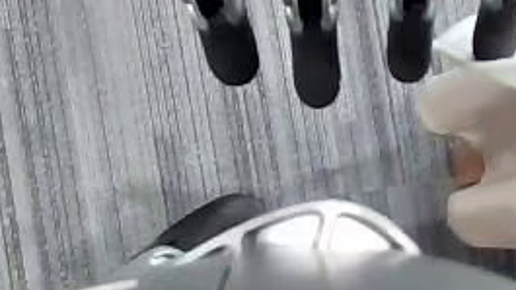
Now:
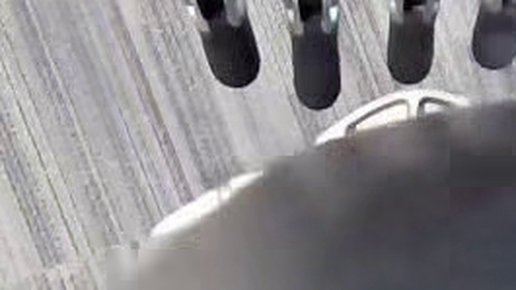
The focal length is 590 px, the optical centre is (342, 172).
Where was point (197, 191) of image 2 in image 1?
[25, 220]
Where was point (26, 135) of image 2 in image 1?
out of view
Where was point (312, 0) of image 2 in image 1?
on the gripper
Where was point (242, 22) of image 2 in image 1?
on the gripper
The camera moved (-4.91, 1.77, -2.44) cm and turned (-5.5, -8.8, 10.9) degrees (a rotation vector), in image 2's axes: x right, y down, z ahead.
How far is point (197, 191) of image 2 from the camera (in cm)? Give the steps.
Match in image 1: (25, 220)
Lens distortion: small
Without the rotation = (25, 220) rotated by (5.5, 8.8, -10.9) degrees = (143, 209)
Disparity in x = 143 - 197 = -54 px
Pixels from centre = 143 - 342 = -199 px
Depth = (focal length · move right - pixels from centre · move ahead) / disparity = (590 · (-4.91) - (-199) · (-2.44)) / (-54) = (-2896.9 - 485.56) / (-54) = -3382.46 / (-54) = 62.6 cm
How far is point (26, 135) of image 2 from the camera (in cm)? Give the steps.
Match in image 1: out of view, so can't triangulate
Estimated depth ≈ 63.1 cm
